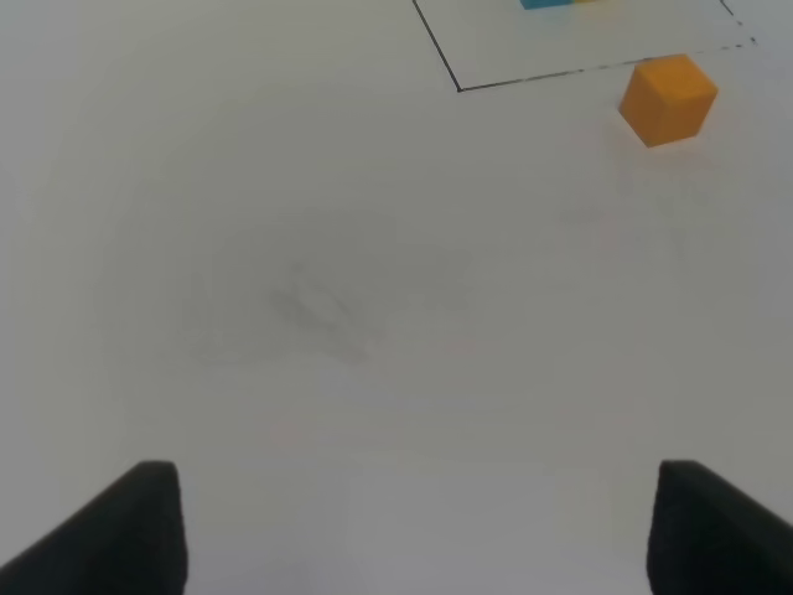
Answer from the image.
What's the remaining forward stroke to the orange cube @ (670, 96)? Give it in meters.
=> I'd say 0.381 m.
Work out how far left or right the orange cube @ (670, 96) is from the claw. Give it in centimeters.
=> About 16.5 cm right.
